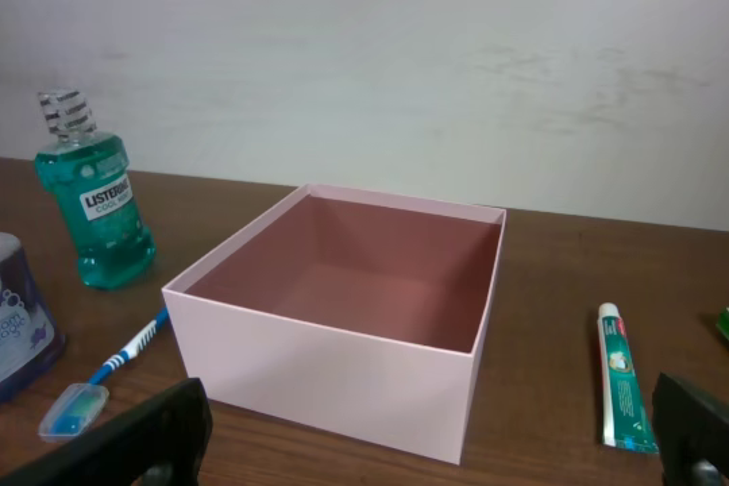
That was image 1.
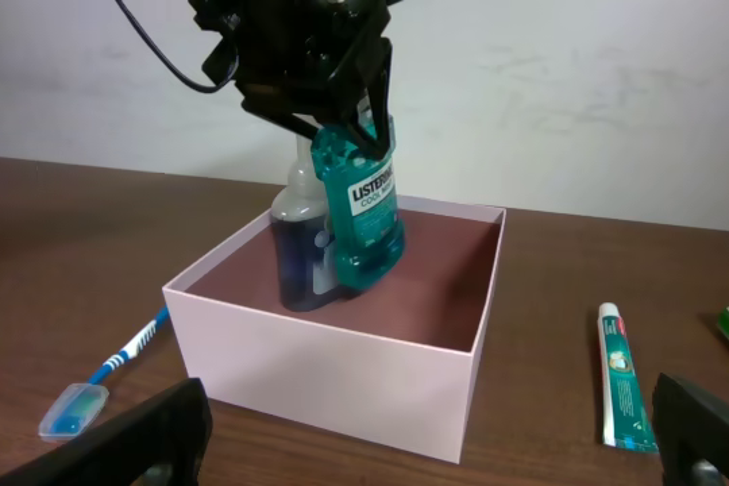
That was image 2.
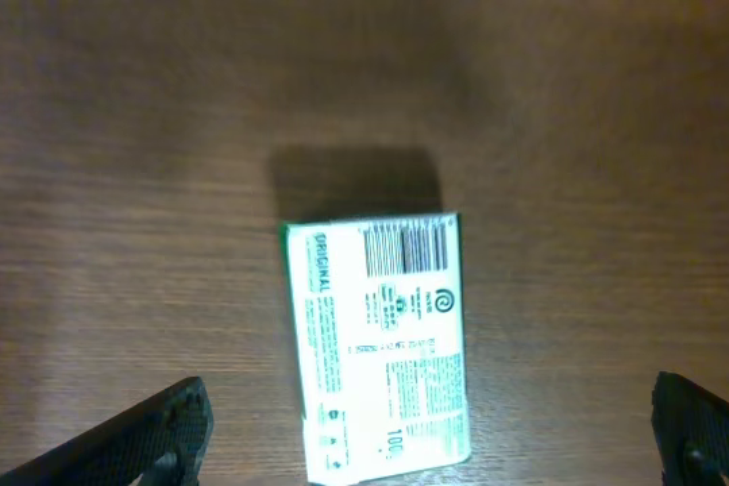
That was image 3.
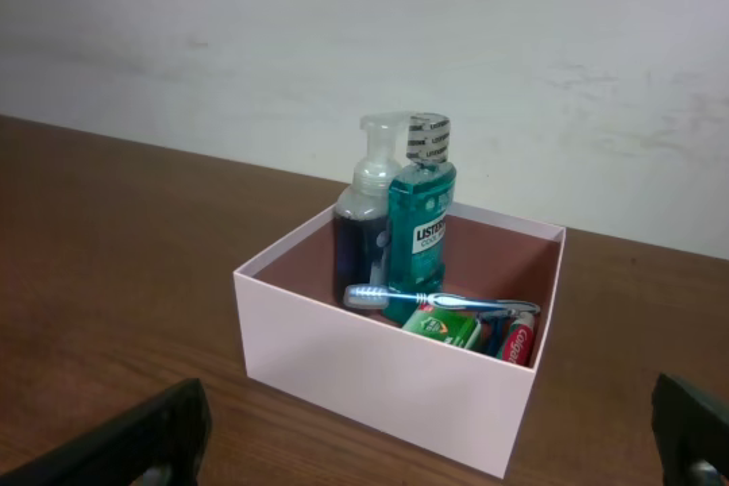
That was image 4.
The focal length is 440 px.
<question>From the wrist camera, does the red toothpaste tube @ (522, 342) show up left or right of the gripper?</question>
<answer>right</answer>
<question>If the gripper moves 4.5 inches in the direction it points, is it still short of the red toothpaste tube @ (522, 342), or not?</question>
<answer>yes</answer>
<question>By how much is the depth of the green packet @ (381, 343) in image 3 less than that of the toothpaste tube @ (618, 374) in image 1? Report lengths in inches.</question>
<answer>7.1 inches</answer>
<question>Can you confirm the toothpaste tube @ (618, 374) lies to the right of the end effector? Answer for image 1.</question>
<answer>yes</answer>
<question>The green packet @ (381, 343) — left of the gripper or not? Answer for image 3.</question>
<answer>yes</answer>
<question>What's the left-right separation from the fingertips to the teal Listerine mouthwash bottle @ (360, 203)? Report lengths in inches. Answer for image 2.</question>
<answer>left 1.9 inches</answer>
